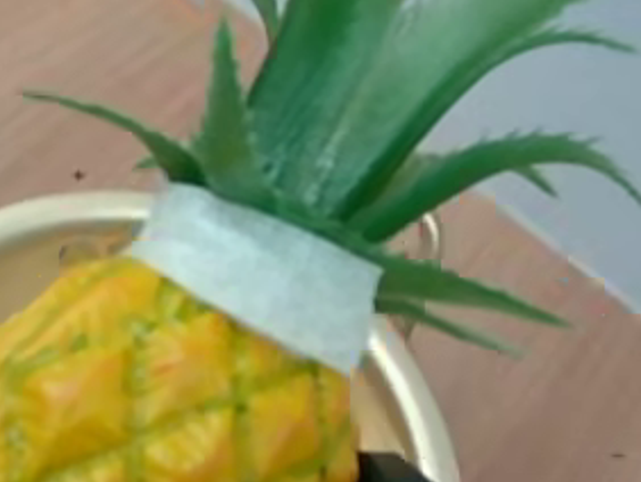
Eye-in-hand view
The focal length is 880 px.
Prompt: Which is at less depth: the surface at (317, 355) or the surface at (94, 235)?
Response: surface at (317, 355)

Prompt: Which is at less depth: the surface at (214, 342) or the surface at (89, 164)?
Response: surface at (214, 342)

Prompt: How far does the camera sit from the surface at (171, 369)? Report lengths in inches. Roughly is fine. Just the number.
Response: 4

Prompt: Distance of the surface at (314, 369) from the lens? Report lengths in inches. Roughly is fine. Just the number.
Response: 4

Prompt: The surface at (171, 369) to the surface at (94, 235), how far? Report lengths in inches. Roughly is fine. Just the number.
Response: 6

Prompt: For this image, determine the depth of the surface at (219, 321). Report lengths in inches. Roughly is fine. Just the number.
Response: 4

